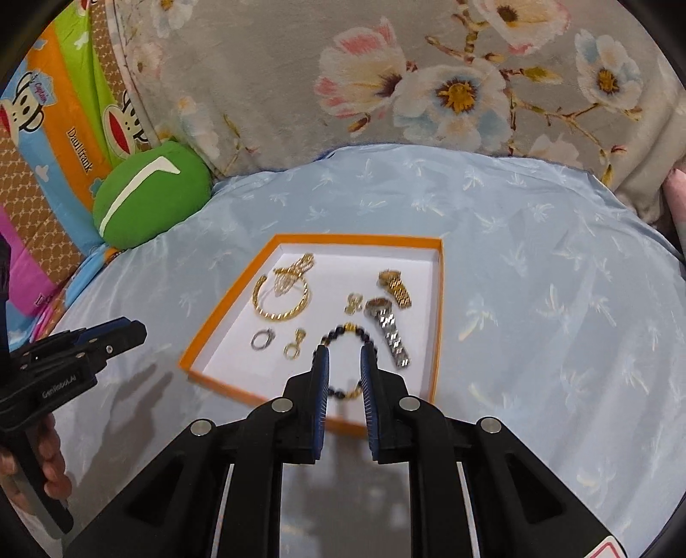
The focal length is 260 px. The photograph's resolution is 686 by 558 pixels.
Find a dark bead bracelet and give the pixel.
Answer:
(345, 339)

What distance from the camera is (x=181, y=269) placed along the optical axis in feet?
1.231

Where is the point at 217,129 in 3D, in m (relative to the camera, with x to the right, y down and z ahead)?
(-0.302, -0.378, 0.496)

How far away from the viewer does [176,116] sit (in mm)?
468

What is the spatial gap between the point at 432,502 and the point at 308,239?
0.308 m

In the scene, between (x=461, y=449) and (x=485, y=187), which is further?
(x=485, y=187)

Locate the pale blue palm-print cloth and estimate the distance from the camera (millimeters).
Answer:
[536, 309], 210 millimeters

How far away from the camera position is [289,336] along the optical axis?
0.245 meters

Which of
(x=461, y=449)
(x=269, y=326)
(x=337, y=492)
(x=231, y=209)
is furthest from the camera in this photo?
(x=231, y=209)

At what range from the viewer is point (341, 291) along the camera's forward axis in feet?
0.916

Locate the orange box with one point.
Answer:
(436, 301)

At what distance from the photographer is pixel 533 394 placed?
156mm

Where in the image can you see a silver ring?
(263, 339)

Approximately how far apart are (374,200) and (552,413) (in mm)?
374

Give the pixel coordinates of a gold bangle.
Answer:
(281,301)

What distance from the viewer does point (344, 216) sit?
1.302ft

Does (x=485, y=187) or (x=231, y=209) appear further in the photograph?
(x=231, y=209)

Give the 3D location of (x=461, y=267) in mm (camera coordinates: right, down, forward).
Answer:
(130, -24, 277)

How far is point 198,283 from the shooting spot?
1.107 feet

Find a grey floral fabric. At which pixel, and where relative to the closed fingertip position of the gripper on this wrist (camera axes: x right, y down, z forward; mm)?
(429, 86), offset (144, -381, 210)

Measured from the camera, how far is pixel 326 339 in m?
0.230

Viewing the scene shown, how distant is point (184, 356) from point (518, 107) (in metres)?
0.592

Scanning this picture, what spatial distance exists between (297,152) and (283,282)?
38.2 cm
